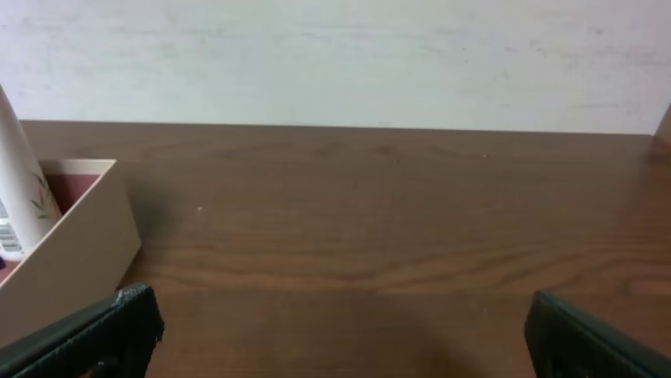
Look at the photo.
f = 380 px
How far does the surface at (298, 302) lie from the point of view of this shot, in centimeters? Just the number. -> 31
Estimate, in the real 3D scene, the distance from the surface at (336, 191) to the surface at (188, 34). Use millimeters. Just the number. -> 317
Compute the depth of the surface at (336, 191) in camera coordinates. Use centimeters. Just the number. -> 46
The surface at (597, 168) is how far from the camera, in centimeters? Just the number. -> 52
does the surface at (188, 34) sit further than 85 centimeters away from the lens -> No
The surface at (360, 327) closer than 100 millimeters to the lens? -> No
